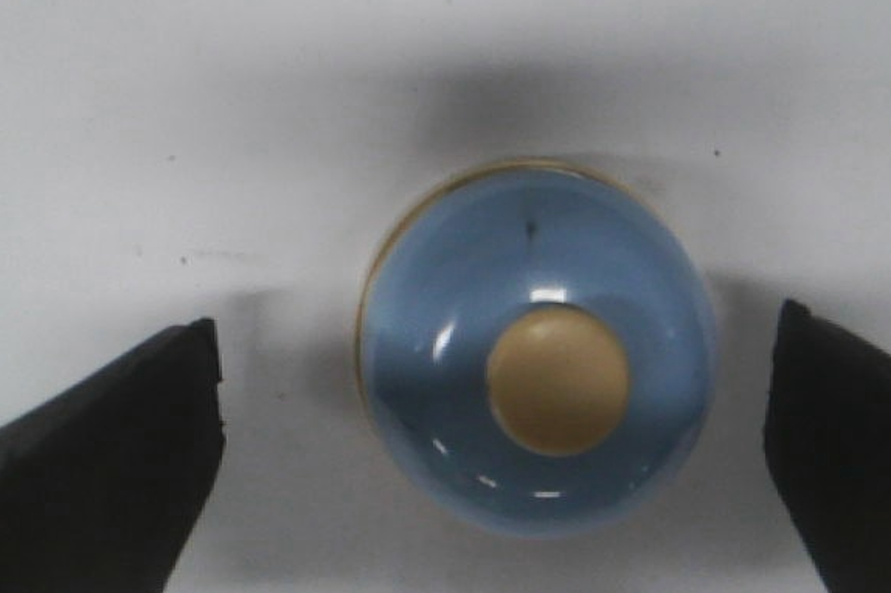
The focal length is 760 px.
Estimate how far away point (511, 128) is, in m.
0.15
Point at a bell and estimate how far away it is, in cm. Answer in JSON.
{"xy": [539, 346], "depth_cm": 10.6}
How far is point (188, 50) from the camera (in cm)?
14.3
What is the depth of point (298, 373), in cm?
14.4
